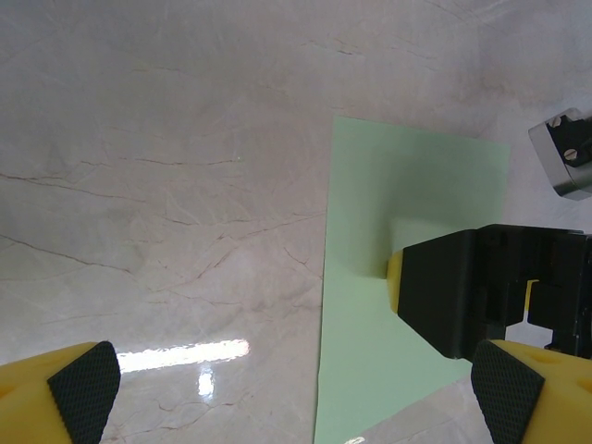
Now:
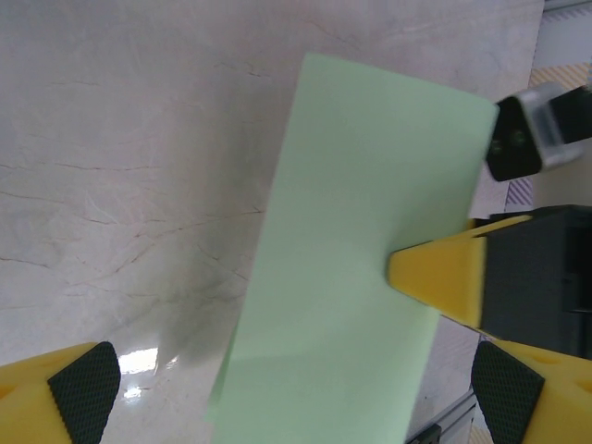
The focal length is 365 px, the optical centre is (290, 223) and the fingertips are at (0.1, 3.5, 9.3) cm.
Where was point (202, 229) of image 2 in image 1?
[288, 230]
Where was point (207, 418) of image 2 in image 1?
[292, 437]
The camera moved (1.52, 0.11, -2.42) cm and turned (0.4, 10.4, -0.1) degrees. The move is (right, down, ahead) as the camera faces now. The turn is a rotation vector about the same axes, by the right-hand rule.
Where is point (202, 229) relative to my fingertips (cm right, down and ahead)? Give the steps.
Same point in image 1: (288, 230)
Lens distortion: small
Without the rotation = (288, 230) rotated by (-0.4, -10.4, 0.1) degrees = (221, 233)
Shift in x = 221 - 202 = 19 px
Pixels from centre = 221 - 290 = -69 px
Depth = (focal length * move right - pixels from centre * move ahead) / shift = (365 * 1.52 - (-69) * (-2.42)) / 19 = (554.8 - 166.98) / 19 = 387.82 / 19 = 20.4 cm
Right of the camera = (x - centre x) * depth / focal length = (202 - 290) * 20.4 / 365 = -4.9 cm
Down from the camera = (y - centre y) * depth / focal length = (229 - 223) * 20.4 / 365 = 0.3 cm
From the fingertips = (right, down, depth) - fingertips = (-4.9, 0.3, 20.4) - (0.1, 3.5, 9.3) = (-5.0, -3.2, 11.1) cm
Between the fingers? no
